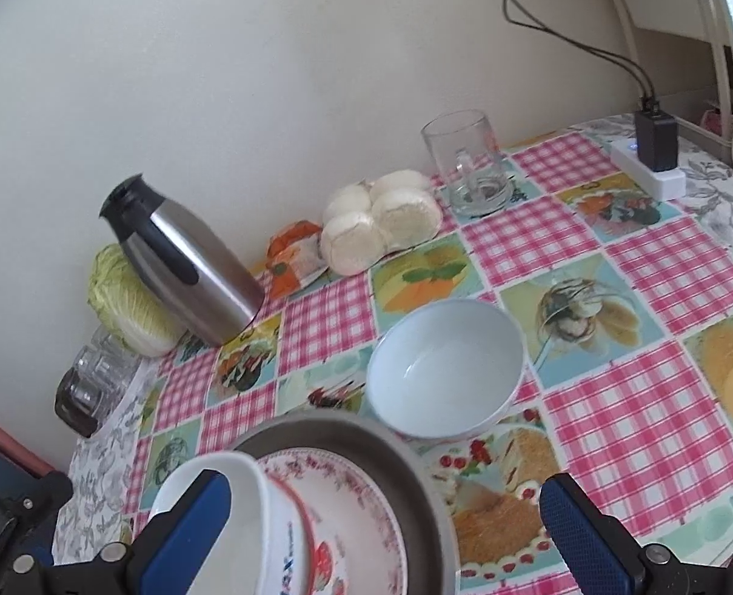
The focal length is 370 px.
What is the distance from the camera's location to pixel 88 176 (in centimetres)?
52.0

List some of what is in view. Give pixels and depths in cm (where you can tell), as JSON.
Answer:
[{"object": "round plain white bowl", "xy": [445, 367], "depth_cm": 27.0}, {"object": "round grey metal pan", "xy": [436, 518], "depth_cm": 16.2}, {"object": "red band", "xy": [310, 541]}, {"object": "pink floral plate", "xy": [370, 518], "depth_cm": 19.8}]

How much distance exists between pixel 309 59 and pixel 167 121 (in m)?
0.24

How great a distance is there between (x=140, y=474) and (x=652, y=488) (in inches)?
22.61

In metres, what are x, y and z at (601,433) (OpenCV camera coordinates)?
(0.158, 0.085, 0.201)

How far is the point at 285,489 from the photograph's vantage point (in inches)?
6.53

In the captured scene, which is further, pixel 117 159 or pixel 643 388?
pixel 117 159

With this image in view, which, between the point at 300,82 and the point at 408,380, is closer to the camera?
the point at 408,380

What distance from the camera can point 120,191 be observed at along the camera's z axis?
0.38 metres

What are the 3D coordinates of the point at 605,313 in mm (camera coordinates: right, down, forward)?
(197, 5, 263)

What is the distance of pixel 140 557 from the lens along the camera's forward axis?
5.7 centimetres

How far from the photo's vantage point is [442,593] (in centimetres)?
13.2

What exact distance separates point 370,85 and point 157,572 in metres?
0.60

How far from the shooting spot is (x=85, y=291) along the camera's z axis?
2.153 ft

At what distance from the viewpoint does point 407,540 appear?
16.6 centimetres

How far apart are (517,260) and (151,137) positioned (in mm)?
581

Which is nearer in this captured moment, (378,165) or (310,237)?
(310,237)

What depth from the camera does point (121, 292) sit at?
0.48 metres
